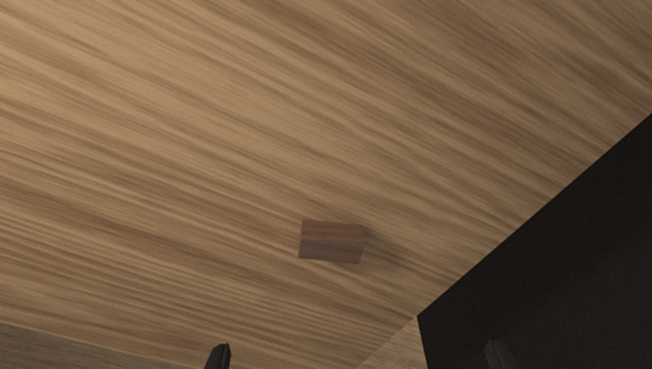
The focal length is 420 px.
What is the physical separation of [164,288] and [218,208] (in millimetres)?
154

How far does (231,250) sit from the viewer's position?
470 millimetres

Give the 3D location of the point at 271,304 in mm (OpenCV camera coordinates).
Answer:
(-68, 151, 531)

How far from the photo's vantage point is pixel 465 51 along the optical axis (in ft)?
1.091

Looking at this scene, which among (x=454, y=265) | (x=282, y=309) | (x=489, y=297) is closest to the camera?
(x=454, y=265)

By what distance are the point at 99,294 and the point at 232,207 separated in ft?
0.744

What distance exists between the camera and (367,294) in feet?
1.713

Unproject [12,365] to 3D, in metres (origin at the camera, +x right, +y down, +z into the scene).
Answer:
(-1.316, 0.761, 1.771)

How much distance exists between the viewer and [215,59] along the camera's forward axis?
33.4 cm

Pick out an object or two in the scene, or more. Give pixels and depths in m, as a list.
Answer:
- block (330, 241): 0.423 m

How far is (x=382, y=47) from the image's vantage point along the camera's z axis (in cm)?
33.0

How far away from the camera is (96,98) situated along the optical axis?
1.158 feet

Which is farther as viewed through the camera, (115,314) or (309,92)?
(115,314)

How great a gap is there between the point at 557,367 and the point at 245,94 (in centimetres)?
61.4

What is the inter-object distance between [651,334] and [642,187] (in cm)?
21.1

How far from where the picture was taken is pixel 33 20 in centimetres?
31.3

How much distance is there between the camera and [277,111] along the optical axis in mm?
363

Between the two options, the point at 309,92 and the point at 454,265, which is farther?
the point at 454,265
